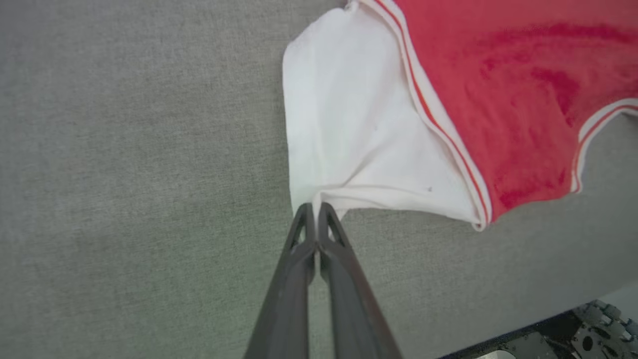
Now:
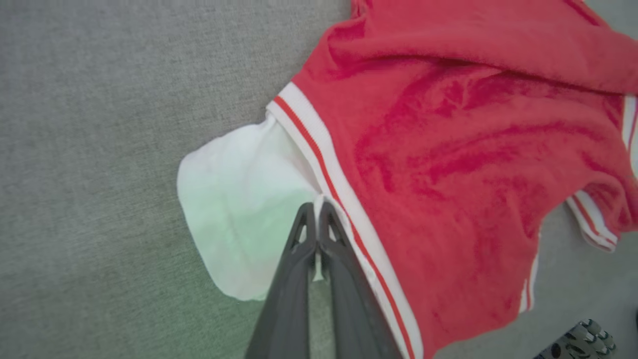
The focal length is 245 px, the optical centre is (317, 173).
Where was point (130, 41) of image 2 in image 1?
out of view
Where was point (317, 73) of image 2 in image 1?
out of view
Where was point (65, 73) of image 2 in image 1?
out of view
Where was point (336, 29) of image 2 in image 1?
out of view
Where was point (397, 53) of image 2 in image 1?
out of view
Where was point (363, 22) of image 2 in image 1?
out of view
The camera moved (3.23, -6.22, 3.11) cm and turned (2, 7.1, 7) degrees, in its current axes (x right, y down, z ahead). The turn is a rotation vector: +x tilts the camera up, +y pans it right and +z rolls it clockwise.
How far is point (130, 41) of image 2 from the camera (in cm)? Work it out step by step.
Match in image 1: out of view, so can't triangulate
Depth by eye ≈ 12.2 cm
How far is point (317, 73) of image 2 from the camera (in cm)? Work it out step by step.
Match in image 1: out of view, so can't triangulate
Depth by eye ≈ 14.3 cm
